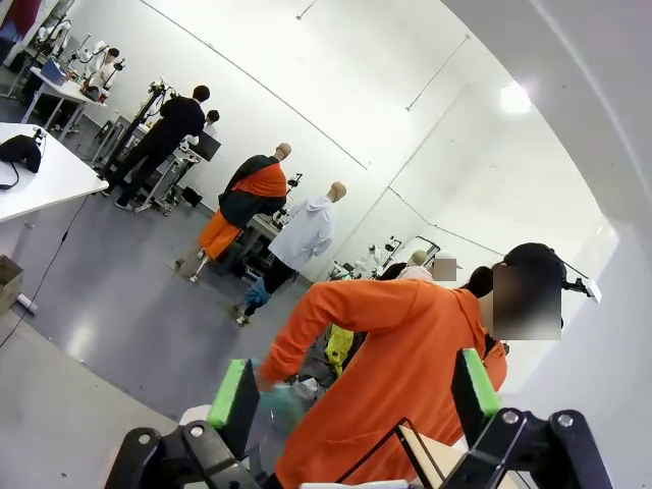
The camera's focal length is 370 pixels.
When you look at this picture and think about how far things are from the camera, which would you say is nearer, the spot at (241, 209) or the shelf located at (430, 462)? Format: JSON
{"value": "shelf located at (430, 462)"}
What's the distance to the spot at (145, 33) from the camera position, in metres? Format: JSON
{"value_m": 5.16}
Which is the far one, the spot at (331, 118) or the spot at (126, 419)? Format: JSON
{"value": "spot at (331, 118)"}
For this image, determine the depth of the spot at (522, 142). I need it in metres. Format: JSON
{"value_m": 5.20}
